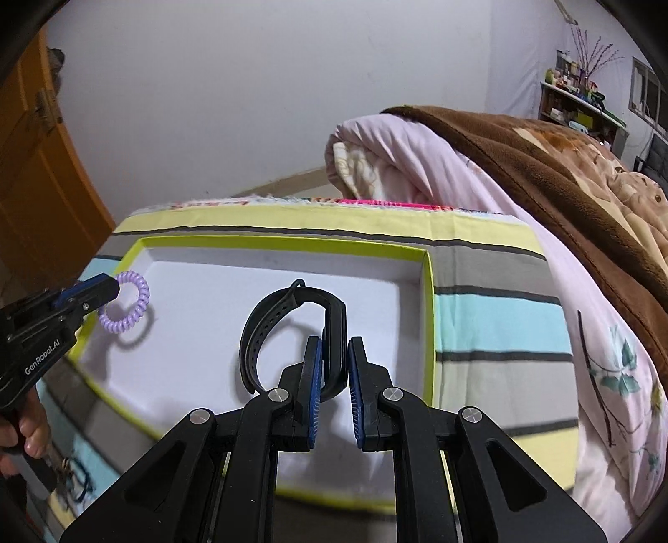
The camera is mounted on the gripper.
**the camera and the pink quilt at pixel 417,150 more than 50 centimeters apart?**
No

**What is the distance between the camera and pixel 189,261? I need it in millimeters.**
226 millimeters

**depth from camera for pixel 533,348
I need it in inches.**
5.4 inches

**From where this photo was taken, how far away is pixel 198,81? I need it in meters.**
0.695 meters

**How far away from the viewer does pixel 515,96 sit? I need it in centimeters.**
107.6 centimeters

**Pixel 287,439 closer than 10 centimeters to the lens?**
Yes

